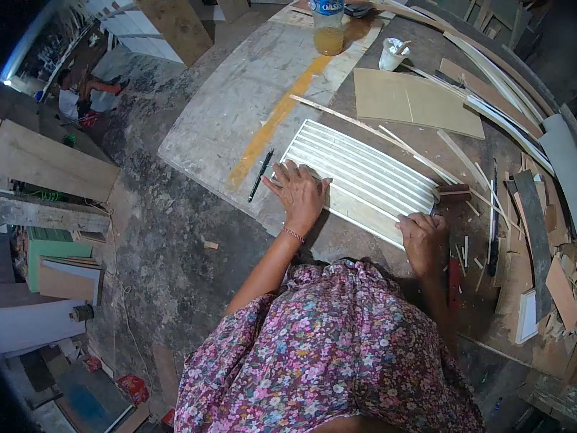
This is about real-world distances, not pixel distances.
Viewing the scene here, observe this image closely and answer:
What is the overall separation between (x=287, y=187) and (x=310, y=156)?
0.103 metres

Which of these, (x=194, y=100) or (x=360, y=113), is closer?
(x=360, y=113)

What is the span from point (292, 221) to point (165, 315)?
1.726m

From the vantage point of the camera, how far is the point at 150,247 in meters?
1.577

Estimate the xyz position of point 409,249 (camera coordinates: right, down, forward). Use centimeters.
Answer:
(21.8, 5.8, 35.5)

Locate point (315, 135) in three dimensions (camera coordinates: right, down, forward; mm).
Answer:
(58, -179, 464)

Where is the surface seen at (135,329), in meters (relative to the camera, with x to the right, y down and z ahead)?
(-1.522, 1.071, 1.568)

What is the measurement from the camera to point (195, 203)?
152.0 cm

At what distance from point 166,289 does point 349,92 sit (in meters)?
1.780

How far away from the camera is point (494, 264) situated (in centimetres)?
35.2

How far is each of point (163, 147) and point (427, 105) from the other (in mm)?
775

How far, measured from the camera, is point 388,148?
443 mm

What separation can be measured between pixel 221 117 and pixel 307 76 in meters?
0.279

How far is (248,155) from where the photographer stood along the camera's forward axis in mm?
551

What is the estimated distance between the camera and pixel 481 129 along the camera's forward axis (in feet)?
1.323

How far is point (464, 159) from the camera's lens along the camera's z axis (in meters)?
0.410

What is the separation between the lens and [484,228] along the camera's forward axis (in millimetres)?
383

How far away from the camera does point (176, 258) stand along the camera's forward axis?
1502 millimetres

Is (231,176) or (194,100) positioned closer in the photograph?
(231,176)

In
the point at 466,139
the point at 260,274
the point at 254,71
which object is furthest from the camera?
the point at 254,71

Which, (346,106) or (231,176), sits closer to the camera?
(346,106)

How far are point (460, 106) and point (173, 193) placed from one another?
1793 mm

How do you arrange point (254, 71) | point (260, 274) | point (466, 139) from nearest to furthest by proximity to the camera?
point (260, 274) < point (466, 139) < point (254, 71)
